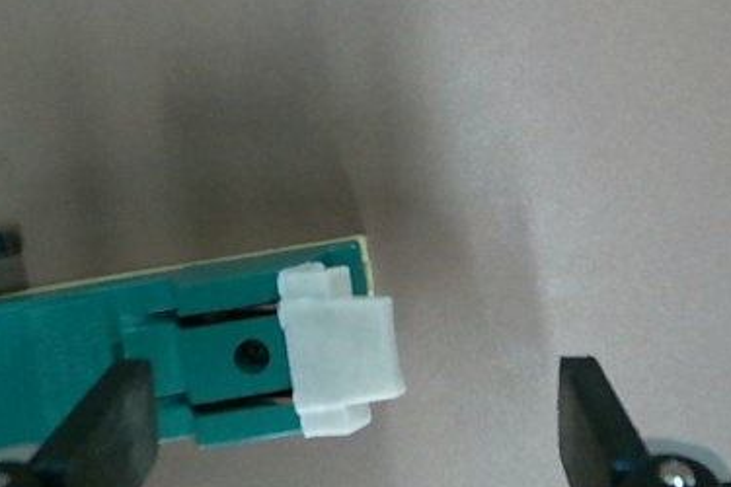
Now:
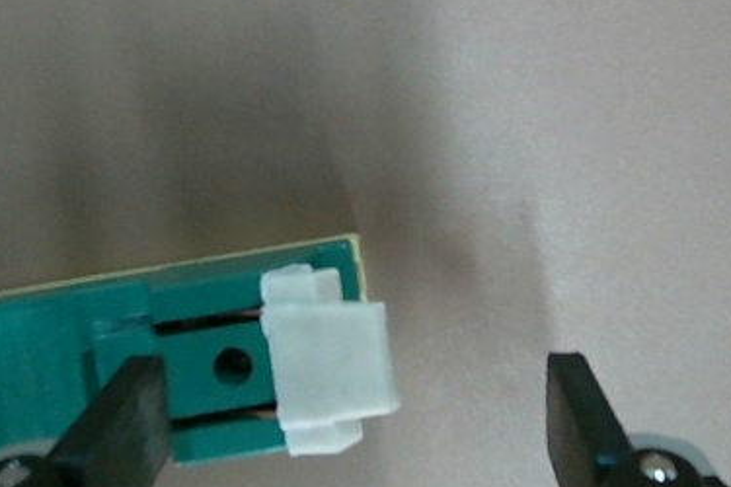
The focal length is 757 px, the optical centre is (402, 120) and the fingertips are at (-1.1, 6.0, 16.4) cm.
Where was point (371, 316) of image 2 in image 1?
[379, 309]
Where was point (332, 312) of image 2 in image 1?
[343, 306]
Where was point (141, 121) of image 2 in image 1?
[160, 129]
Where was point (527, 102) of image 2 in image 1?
[524, 112]
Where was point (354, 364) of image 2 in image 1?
[363, 353]
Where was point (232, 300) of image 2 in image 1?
[251, 296]
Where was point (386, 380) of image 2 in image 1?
[394, 367]
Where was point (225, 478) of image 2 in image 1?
[244, 459]
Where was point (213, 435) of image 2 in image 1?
[232, 420]
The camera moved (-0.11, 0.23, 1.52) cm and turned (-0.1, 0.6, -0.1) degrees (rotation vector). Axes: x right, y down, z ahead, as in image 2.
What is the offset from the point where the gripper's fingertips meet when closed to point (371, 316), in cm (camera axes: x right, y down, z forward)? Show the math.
Same point in image 1: (379, 309)
Lens distortion: small
Without the rotation = (379, 309) rotated by (0.1, -0.6, 0.1) degrees = (371, 308)
Disparity in y = 308 - 316 = -8 px, too small to triangulate
Depth ≈ 15.8 cm
Right of the camera = (x - centre x) · depth / focal length = (371 - 402) · 15.8 / 757 = -0.6 cm
Down from the camera = (y - centre y) · depth / focal length = (316 - 120) · 15.8 / 757 = 4.1 cm
Offset = (right, down, depth) - fingertips = (-0.6, 4.1, 15.8) - (-1.1, 6.0, 16.4) = (0.5, -1.9, -0.6) cm
Between the fingers? no
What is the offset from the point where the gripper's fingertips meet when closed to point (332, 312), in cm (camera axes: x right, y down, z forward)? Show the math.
Same point in image 1: (343, 306)
Lens distortion: small
Without the rotation = (343, 306) rotated by (0.1, -0.6, 0.1) degrees = (335, 305)
Disparity in y = 305 - 312 = -7 px, too small to triangulate
Depth ≈ 15.9 cm
Right of the camera = (x - centre x) · depth / focal length = (332 - 402) · 15.9 / 757 = -1.5 cm
Down from the camera = (y - centre y) · depth / focal length = (312 - 120) · 15.9 / 757 = 4.0 cm
Offset = (right, down, depth) - fingertips = (-1.5, 4.0, 15.9) - (-1.1, 6.0, 16.4) = (-0.4, -2.0, -0.5) cm
Between the fingers? no
